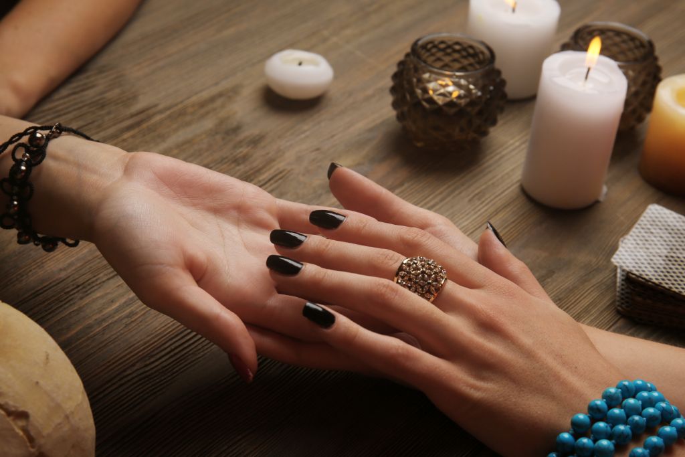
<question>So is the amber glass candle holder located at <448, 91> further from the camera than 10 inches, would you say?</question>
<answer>yes</answer>
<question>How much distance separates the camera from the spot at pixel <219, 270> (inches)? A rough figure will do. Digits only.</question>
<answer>19</answer>
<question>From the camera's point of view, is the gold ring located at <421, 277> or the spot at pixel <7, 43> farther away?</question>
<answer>spot at pixel <7, 43></answer>
